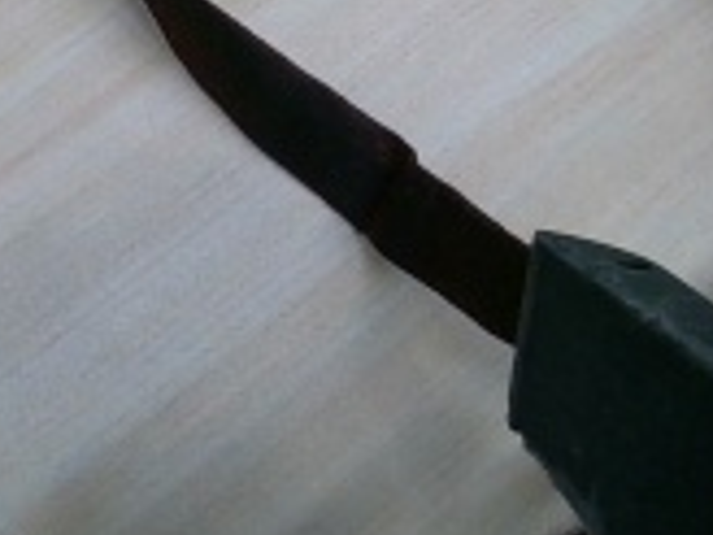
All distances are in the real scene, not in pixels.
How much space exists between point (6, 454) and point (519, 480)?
0.229ft

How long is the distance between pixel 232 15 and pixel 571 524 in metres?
0.10

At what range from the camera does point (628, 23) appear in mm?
170

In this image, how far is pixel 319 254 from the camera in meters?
0.14

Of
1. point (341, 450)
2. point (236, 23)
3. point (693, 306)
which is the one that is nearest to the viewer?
point (693, 306)

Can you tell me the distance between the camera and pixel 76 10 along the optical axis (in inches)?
6.16

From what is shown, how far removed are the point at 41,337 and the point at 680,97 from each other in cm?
10.9

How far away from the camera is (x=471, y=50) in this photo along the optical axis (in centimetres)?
16.4

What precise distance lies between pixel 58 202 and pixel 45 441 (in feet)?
0.12

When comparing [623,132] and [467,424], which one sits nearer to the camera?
[467,424]

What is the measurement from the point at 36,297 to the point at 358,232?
5.0 cm

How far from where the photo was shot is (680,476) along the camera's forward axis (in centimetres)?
8.0

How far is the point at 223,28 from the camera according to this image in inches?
6.00

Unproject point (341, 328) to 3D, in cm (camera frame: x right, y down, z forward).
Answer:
(-0.3, 0.9, 14.0)

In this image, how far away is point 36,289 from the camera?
13.5 centimetres

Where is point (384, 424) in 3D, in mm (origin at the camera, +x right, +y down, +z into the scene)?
(3, 22, 135)

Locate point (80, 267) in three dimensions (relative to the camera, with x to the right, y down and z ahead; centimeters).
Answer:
(-4.1, 0.0, 13.8)

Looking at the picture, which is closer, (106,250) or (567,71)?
(106,250)

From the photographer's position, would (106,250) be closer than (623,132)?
Yes

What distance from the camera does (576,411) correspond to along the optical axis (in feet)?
0.31

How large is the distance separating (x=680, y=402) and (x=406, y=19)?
0.330 feet

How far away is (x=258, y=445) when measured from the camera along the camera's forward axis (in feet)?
0.43

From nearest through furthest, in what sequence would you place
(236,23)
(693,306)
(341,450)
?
(693,306), (341,450), (236,23)
